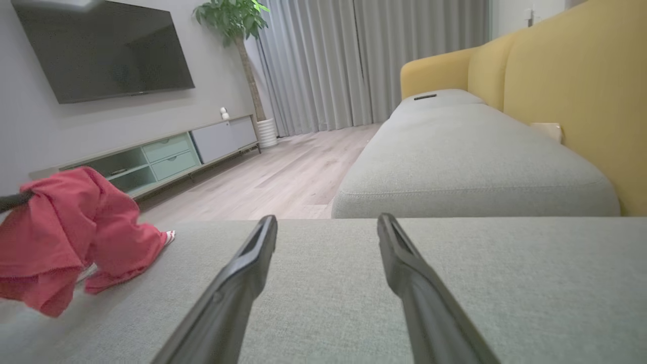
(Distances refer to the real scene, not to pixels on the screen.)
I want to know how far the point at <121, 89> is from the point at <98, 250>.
About 2.30 metres apart.

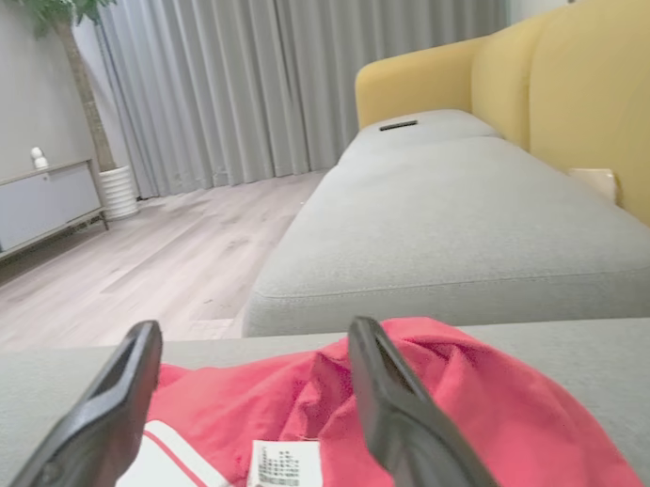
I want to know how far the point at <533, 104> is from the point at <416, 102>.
About 1.38 metres apart.

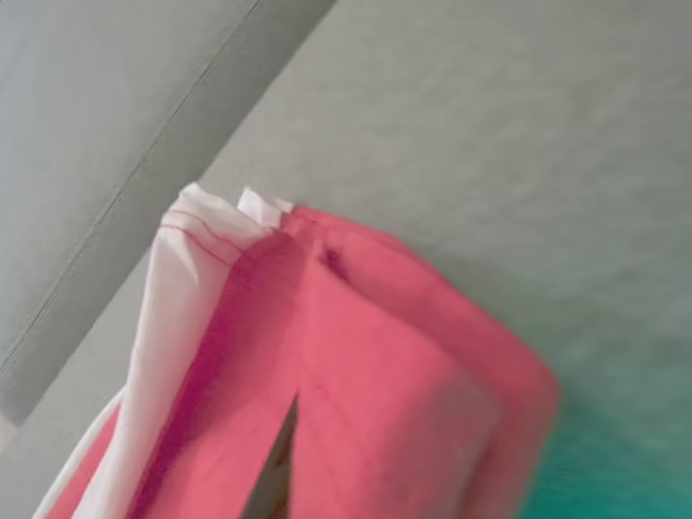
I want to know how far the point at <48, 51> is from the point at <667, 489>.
About 0.76 metres apart.

